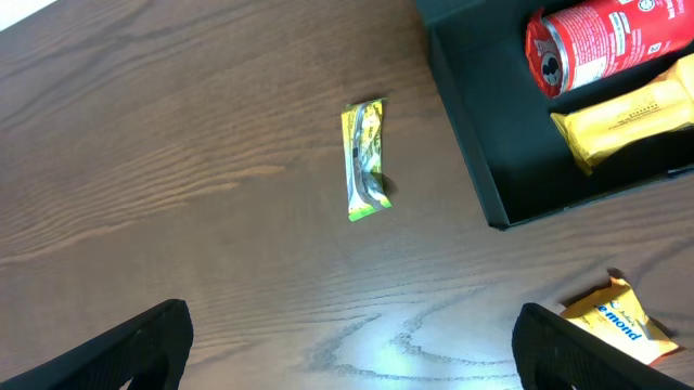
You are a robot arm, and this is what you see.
**Question:** To grab the yellow snack packet at x=608, y=313 from the side while staying clear of the green packet at x=362, y=115, approach from its right or left side, camera's view?
[a] left
[b] right
**Answer:** [b] right

**Question:** A curtain drawn across the picture starting from the right side would cover which first, the green packet at x=362, y=115 or the yellow snack packet at x=608, y=313?
[a] the green packet
[b] the yellow snack packet
**Answer:** [b] the yellow snack packet

